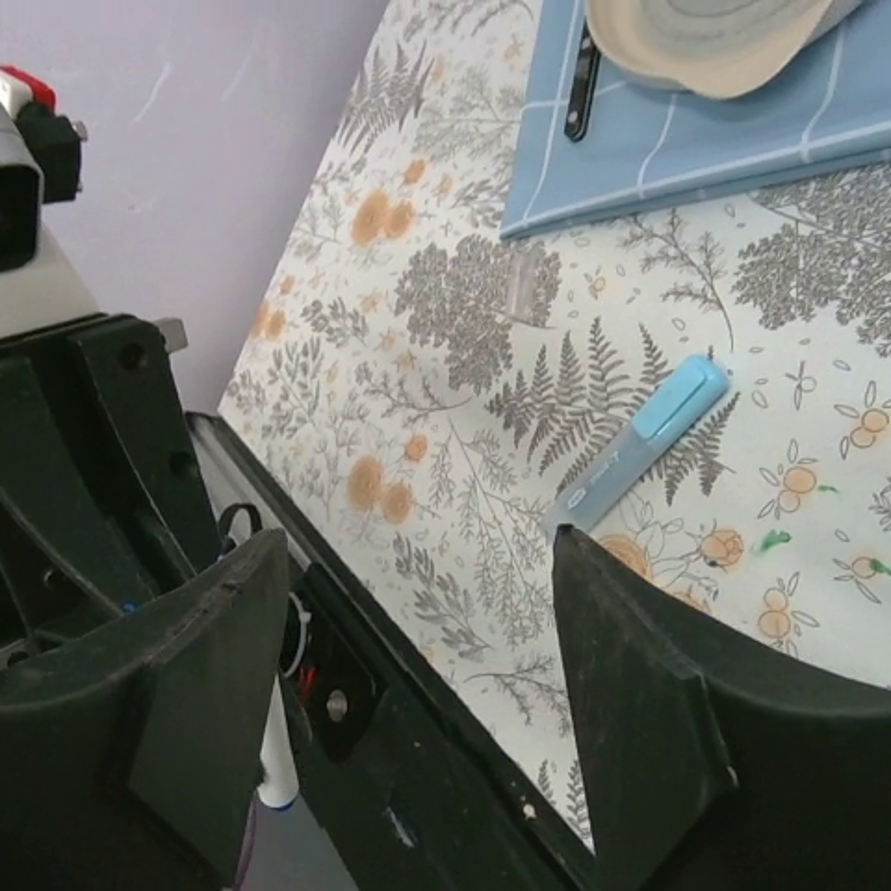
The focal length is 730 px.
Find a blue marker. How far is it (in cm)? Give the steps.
Location: (689, 394)
Opposite edges: (616, 436), (648, 466)
Apparent size = √((648 − 616)² + (466 − 436)²) = 44 px
Actual size ≈ 2.1 cm
Distance from the camera = focal length × actual size ÷ apparent size = 730 × 2.1 ÷ 44 = 34.8 cm
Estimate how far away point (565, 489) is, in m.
0.379
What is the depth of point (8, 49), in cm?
53.8
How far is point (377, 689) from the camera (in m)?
0.468
